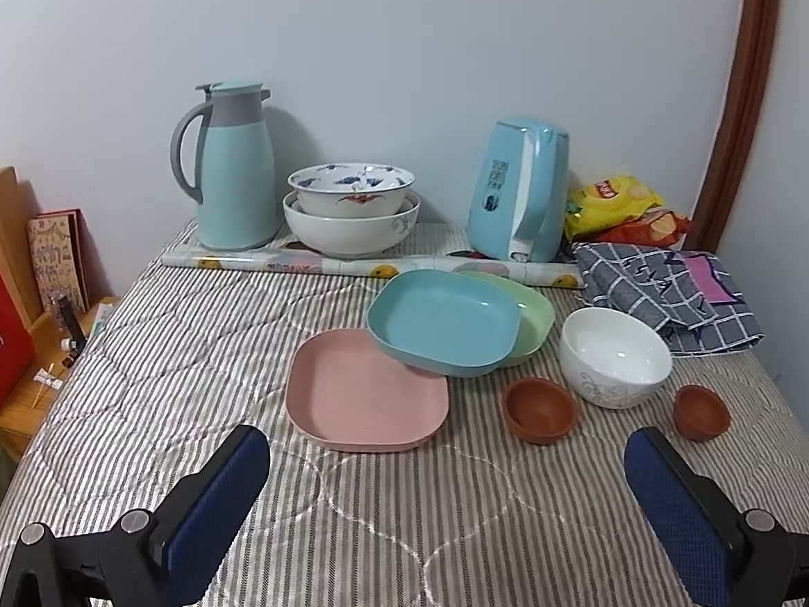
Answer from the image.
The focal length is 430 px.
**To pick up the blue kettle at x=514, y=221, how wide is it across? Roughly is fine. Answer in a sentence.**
Side to side, the width of the blue kettle at x=514, y=221 is about 13 centimetres.

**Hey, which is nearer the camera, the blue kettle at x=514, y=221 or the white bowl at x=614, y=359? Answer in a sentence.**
Of the two, the blue kettle at x=514, y=221 and the white bowl at x=614, y=359, the one nearest the camera is the white bowl.

